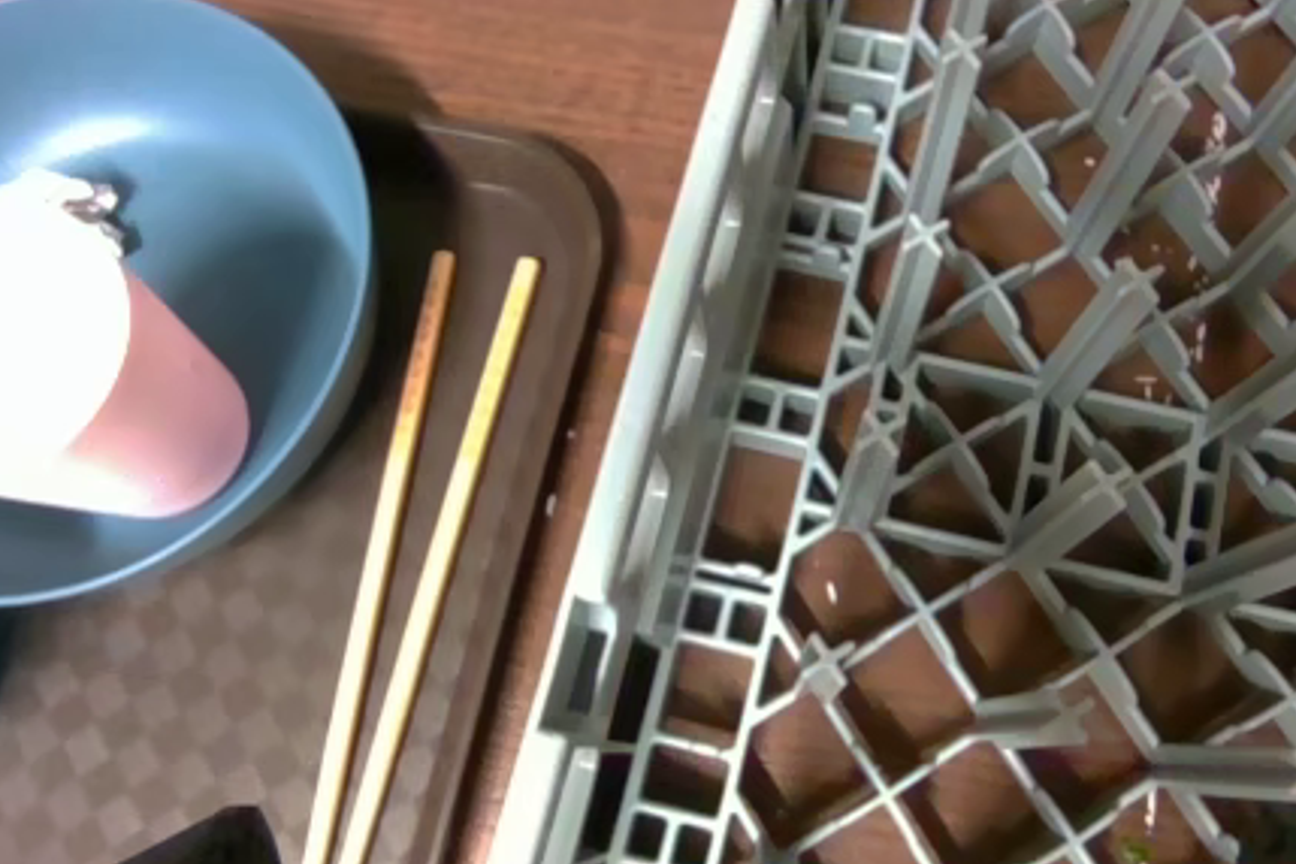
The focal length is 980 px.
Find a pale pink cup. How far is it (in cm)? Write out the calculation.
Position in the image: (25, 382)
Edge pixels: (19, 500), (65, 211)
Span in pixels = √((65 − 19)² + (500 − 211)²) = 293 px
Real span ≈ 7.6 cm
Depth = focal length × real span / span in pixels = 980 × 7.6 / 293 = 25.4 cm
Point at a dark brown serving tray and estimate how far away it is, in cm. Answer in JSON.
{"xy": [164, 681], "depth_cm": 31.1}
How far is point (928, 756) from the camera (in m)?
0.292
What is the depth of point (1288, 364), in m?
0.254
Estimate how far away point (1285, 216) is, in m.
0.279
